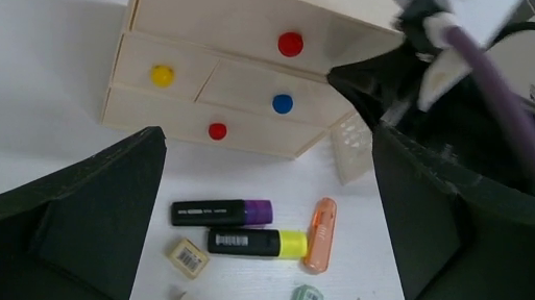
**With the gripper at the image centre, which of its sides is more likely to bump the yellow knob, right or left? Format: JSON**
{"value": "left"}

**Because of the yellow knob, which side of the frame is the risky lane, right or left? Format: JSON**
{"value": "left"}

